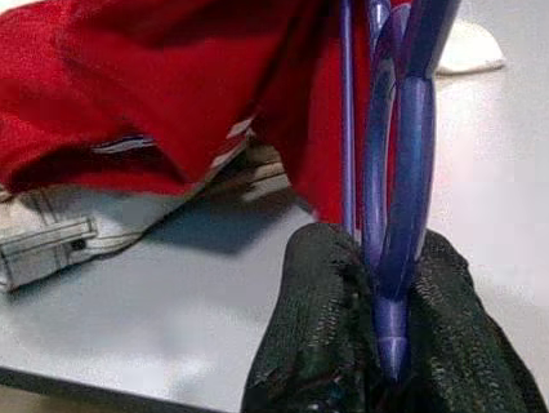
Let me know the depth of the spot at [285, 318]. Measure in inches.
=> 2.7in
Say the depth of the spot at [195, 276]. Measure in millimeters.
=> 288mm
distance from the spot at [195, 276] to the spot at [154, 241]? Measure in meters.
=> 0.049m
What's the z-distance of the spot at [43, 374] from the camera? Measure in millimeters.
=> 257mm
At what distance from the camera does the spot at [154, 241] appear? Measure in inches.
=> 12.7in
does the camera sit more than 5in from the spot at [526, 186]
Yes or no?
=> Yes
